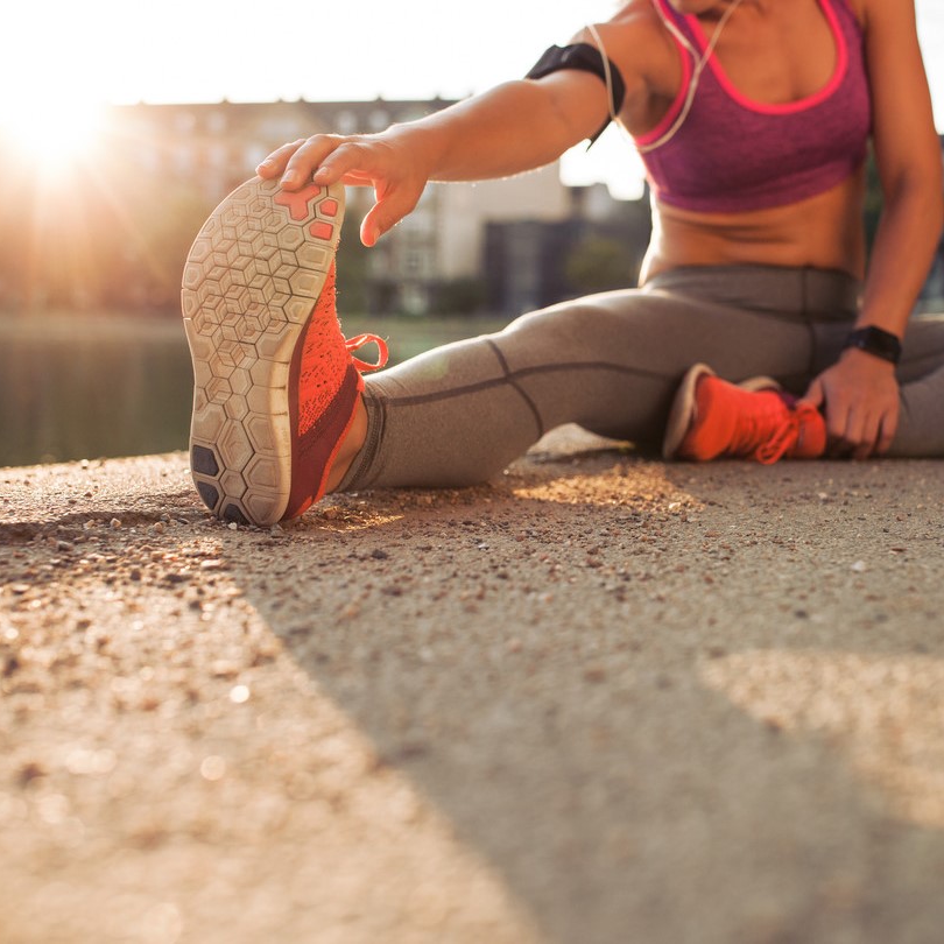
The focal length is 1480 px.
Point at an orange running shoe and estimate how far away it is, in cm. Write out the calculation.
Location: (269, 352)
Endpoints: (263, 522), (275, 180)
Size in the image = √((275 - 263)² + (522 - 180)²) = 342 px
Physical size ≈ 25.5 cm
Depth = focal length × physical size / size in the image = 1480 × 25.5 / 342 = 110.4 cm
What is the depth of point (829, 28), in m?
1.583
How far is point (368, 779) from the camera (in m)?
0.741
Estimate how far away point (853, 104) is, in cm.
156.8
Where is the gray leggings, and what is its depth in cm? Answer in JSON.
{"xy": [754, 338], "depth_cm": 156.2}
